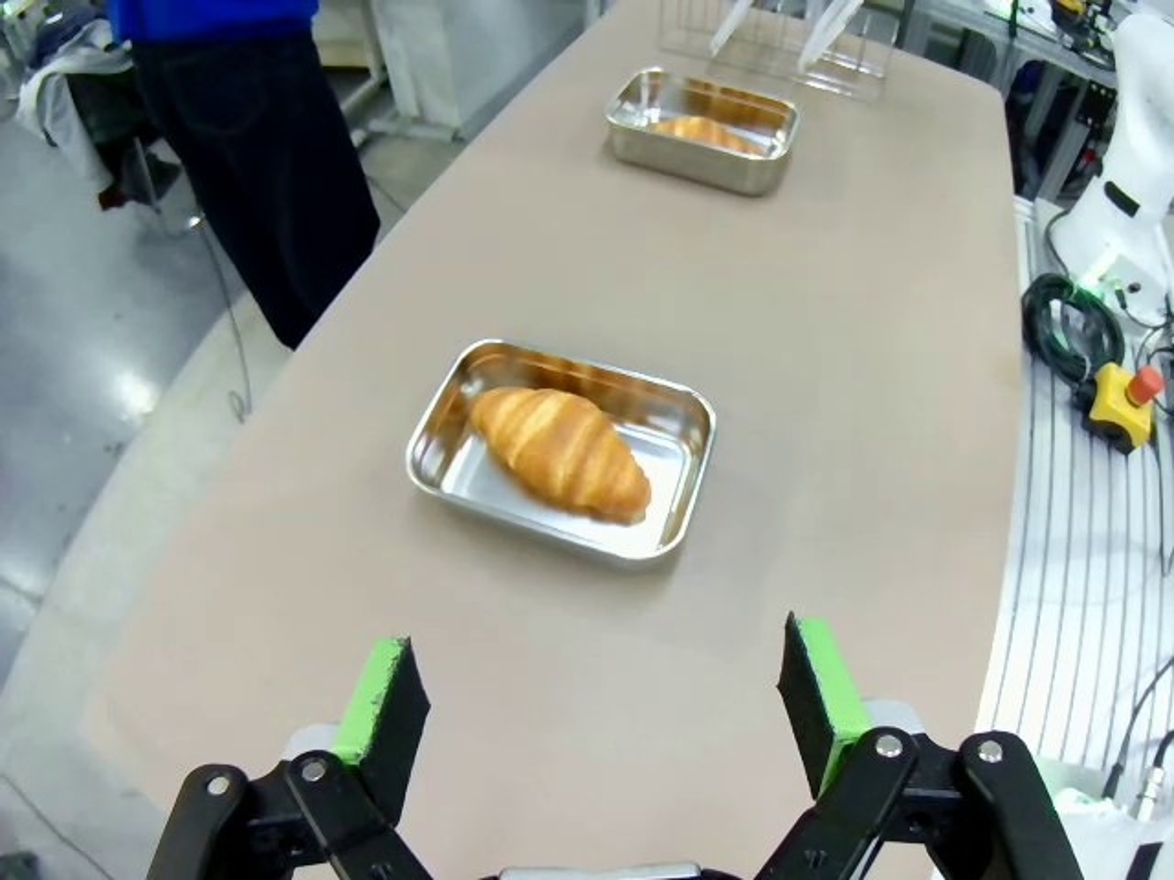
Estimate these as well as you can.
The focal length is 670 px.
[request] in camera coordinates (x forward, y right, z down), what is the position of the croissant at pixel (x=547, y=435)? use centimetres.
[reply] (43.5, -2.6, -1.0)
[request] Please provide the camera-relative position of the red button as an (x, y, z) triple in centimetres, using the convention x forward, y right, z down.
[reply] (54.9, 62.3, -7.3)
